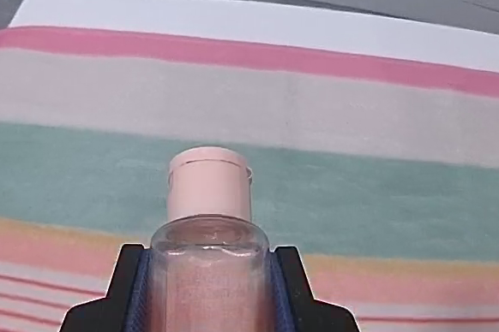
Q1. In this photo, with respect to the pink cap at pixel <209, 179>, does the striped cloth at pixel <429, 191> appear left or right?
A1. right

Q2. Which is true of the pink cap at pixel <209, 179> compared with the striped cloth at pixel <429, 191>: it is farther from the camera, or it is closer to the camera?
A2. closer

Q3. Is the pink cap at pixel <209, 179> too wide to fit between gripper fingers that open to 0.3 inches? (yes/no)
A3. Yes.

